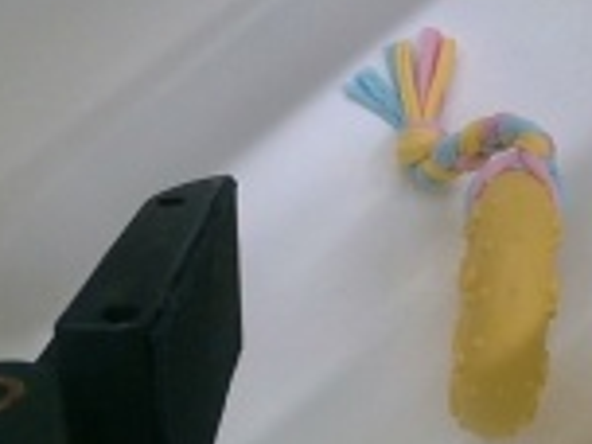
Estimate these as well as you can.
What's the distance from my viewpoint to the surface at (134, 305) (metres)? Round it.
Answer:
0.08
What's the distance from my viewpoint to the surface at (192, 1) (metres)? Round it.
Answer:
0.27
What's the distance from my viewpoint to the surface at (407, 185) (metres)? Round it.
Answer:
0.27
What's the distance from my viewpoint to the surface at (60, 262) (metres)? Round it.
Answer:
0.26
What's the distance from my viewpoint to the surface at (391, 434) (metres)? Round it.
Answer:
0.25
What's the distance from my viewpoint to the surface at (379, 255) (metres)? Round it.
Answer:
0.26
